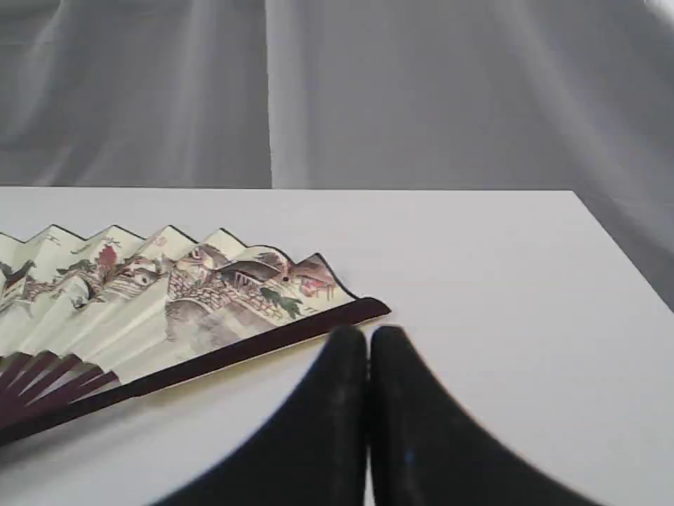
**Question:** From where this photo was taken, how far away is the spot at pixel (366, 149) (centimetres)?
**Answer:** about 137.3 cm

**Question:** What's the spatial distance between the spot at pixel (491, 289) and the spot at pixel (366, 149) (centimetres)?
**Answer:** about 87.0 cm

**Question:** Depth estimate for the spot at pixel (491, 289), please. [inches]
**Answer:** about 21.4 in

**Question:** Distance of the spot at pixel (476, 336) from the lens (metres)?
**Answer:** about 0.486 m

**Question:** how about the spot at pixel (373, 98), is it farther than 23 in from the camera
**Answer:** yes

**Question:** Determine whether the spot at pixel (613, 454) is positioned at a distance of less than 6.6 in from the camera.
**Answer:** no

